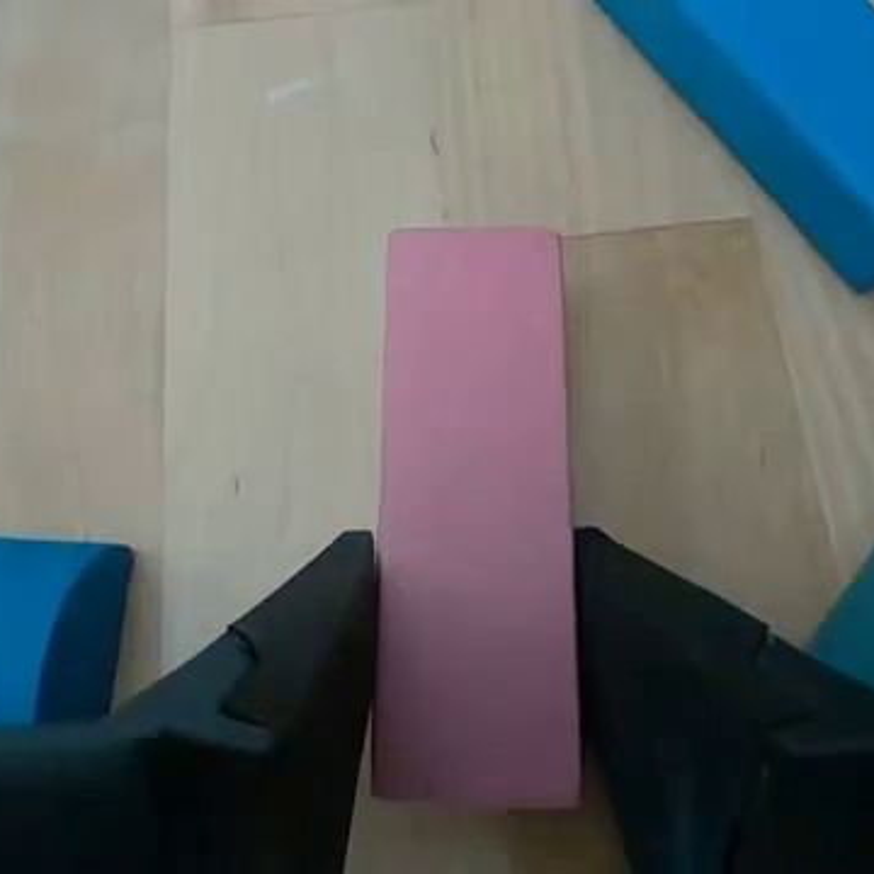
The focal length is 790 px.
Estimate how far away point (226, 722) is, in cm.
5.8
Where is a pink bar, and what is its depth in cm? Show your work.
Location: (477, 489)
Endpoints: (475, 229), (475, 807)
Size in the image = 807 - 229 = 578 px
Real size: about 7.4 cm
Depth = focal length * real size / size in the image = 790 * 7.4 / 578 = 10.1 cm
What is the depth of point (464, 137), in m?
0.120
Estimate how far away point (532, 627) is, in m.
0.095
